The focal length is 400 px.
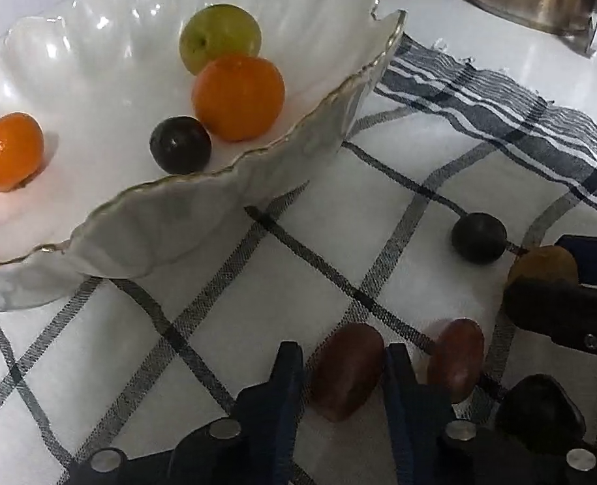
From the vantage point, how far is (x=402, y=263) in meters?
0.150

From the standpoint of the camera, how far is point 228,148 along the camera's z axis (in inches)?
7.14

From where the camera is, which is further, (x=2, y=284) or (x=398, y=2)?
(x=398, y=2)

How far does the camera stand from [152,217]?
91 mm

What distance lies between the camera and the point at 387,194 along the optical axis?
173 millimetres

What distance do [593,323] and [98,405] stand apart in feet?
0.524

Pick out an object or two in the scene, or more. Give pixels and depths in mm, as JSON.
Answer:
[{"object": "green fruit", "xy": [220, 35], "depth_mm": 198}, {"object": "yellow-brown fruit", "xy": [542, 264], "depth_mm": 120}, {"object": "dark plum", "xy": [180, 145], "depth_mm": 163}, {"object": "black plum", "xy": [479, 238], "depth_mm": 144}]

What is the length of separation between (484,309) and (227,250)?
10.2cm

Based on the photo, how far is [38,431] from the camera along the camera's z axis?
0.375ft

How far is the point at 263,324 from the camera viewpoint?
13.8 cm

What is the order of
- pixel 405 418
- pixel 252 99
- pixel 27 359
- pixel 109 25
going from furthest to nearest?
pixel 109 25
pixel 252 99
pixel 27 359
pixel 405 418

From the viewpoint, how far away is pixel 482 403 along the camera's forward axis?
0.113 metres

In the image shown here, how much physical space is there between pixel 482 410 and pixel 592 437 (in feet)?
0.147

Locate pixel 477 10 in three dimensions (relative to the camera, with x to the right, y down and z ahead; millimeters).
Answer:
(181, -249, 342)

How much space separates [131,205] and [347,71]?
0.423 ft

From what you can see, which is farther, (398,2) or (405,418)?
(398,2)

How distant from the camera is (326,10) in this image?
0.203 meters

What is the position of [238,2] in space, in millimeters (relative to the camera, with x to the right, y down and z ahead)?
(-46, -167, 244)
